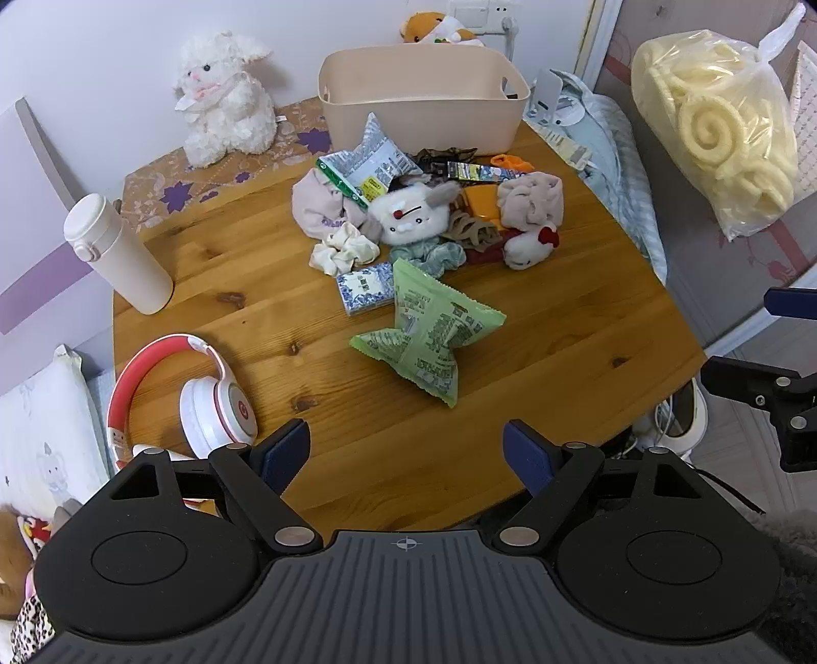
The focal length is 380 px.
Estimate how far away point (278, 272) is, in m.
0.452
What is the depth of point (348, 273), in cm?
42.6
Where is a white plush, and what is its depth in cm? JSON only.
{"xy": [411, 215], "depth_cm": 39.7}
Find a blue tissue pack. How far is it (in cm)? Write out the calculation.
Location: (365, 287)
Endpoints: (362, 268), (374, 308)
Span in the image = √((374 - 362)² + (308 - 268)²) = 42 px
Physical span ≈ 4.8 cm
Depth = focal length × physical span / span in the image = 380 × 4.8 / 42 = 43.4 cm
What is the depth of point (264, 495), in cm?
7.3
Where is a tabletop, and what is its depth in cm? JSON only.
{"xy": [536, 358], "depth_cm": 40.5}
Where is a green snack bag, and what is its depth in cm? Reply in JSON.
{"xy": [429, 332], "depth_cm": 34.3}
